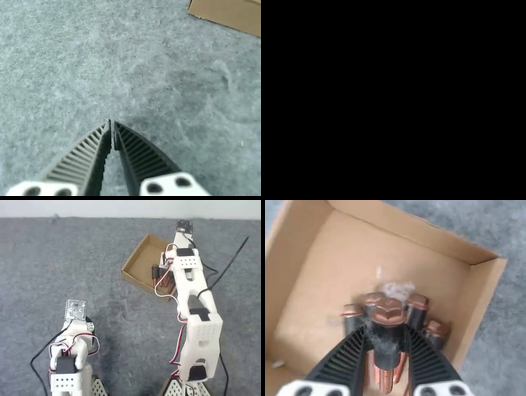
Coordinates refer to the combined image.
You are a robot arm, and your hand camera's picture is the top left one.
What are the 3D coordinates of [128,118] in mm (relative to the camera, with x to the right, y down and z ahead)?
(-2, 16, 157)

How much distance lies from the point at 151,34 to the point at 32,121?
0.136m

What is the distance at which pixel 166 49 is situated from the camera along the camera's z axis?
0.566 feet

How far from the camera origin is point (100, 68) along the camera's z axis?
0.570ft

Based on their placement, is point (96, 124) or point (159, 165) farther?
point (96, 124)

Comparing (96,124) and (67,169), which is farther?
(96,124)

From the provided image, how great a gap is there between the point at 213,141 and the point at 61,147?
12.3 cm

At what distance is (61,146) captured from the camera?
0.506 ft

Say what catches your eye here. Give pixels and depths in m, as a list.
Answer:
- carpet [163,81]: 0.164 m

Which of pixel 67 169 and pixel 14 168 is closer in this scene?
pixel 67 169

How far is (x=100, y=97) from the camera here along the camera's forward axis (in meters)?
0.165

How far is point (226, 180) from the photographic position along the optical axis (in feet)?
0.448

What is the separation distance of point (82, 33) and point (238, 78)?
15.3 cm

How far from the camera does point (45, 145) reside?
15.6 centimetres

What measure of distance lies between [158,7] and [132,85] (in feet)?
0.284

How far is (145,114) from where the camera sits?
156mm

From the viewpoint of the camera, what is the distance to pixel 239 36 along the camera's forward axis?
0.553ft

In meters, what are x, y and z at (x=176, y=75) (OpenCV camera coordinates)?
(0.042, -0.021, 0.164)
